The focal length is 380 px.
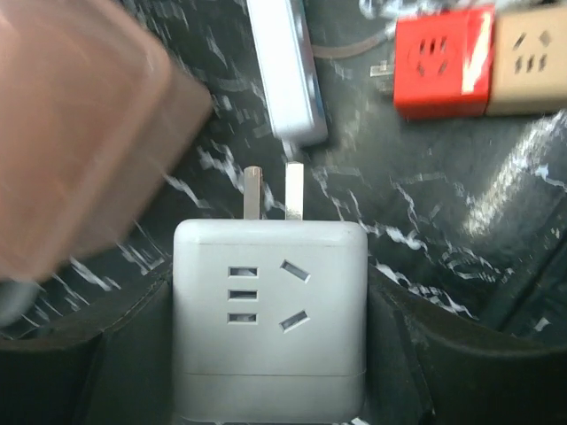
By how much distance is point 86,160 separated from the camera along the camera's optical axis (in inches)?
10.15

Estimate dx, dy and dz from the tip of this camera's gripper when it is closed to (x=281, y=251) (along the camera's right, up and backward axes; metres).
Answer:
(0.005, 0.009, 0.045)

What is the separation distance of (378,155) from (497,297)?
0.489 feet

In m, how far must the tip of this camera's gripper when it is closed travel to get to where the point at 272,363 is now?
0.05

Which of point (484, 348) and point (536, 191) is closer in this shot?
point (484, 348)

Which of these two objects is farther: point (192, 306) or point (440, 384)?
point (192, 306)

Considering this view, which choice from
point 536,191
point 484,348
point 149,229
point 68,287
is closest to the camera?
point 484,348

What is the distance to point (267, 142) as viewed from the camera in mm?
353

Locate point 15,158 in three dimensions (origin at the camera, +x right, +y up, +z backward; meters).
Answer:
(-0.153, 0.031, -0.213)

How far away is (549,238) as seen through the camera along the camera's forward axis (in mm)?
296

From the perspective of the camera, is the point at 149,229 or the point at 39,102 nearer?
the point at 39,102

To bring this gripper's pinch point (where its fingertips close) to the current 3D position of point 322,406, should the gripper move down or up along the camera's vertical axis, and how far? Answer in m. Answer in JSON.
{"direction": "down", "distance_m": 0.034}

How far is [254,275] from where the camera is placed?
105mm

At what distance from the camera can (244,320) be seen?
4.10 inches

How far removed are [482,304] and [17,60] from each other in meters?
0.35

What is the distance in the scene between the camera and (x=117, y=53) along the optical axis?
230 millimetres

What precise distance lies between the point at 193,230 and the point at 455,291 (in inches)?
10.81

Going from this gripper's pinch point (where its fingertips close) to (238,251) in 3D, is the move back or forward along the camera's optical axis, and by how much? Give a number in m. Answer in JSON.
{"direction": "back", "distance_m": 0.044}

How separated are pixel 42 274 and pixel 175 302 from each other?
0.25 meters

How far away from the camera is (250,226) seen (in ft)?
0.35

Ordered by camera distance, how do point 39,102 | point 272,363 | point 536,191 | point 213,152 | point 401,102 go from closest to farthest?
point 272,363
point 39,102
point 401,102
point 536,191
point 213,152

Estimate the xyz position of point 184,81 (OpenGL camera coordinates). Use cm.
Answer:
(-7.7, 10.3, -29.8)

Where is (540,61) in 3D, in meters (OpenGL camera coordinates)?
(0.159, 0.093, -0.238)

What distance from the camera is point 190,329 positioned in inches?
4.09

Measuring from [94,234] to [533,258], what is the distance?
0.36 meters

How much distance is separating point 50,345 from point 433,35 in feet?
0.89

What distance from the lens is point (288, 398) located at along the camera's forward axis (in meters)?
0.10
